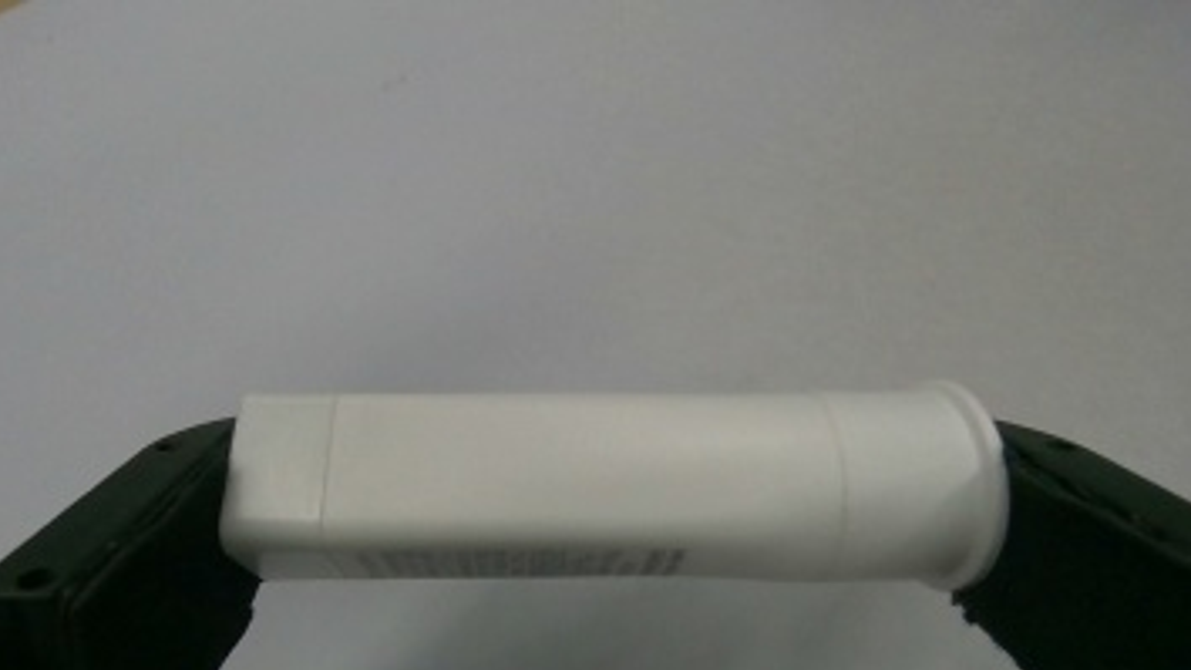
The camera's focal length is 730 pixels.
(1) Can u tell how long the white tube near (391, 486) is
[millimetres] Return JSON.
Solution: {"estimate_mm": 82}
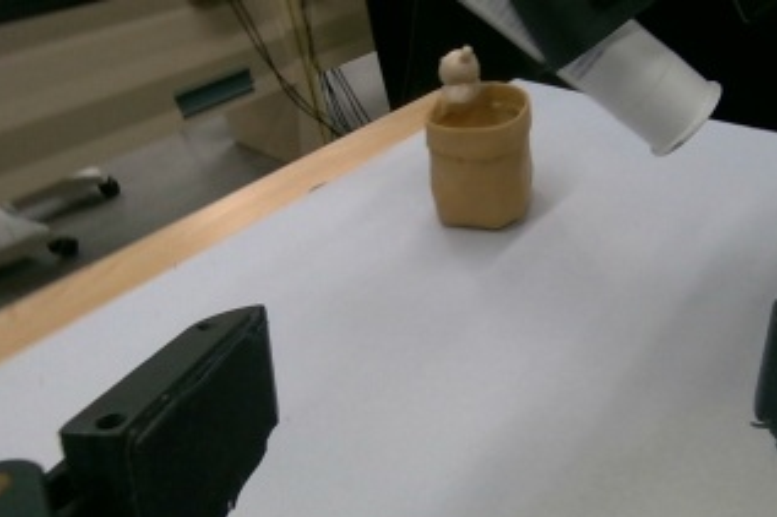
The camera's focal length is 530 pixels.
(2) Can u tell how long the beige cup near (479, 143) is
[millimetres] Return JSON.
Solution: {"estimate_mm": 91}
